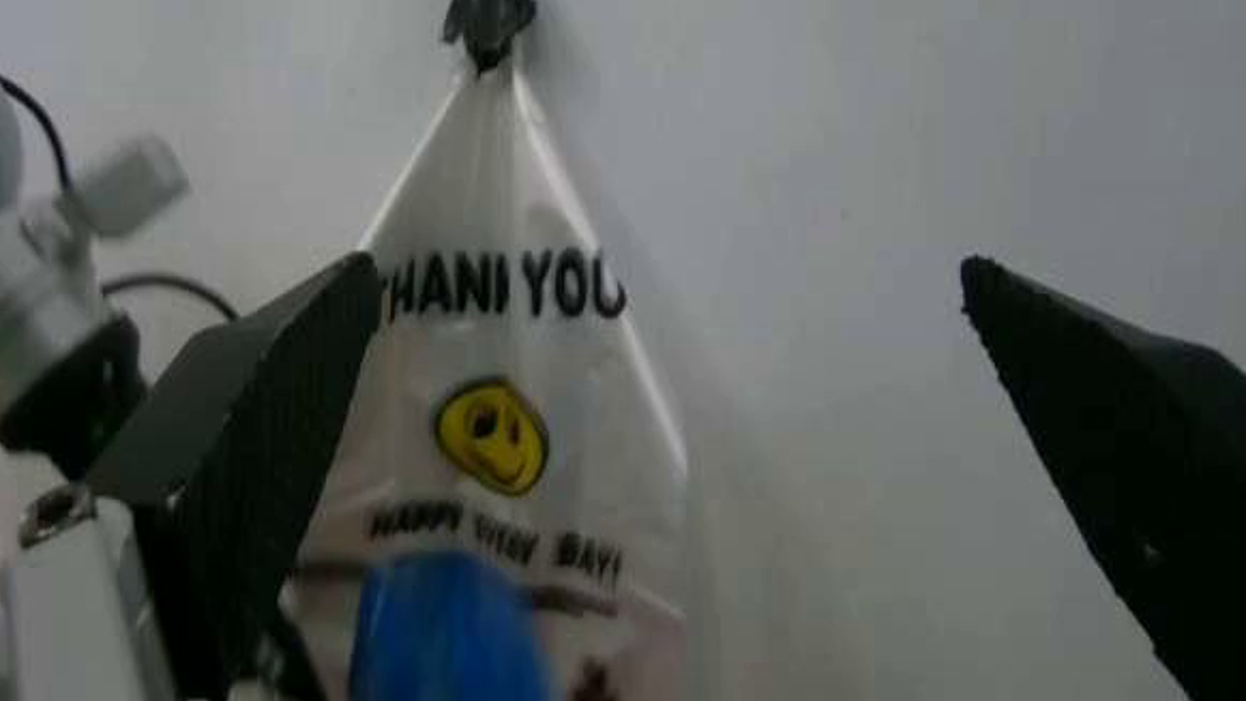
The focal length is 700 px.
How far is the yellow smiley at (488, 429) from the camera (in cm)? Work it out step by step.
True size ≈ 8.7 cm
Edges: (454, 395), (537, 478)
Size in the image = sqrt((537 - 454)^2 + (478 - 395)^2) = 117 px
Depth = focal length * true size / size in the image = 700 * 8.7 / 117 = 52.1 cm
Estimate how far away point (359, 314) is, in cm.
11.5
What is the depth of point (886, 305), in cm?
46.0
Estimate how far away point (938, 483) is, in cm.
45.7
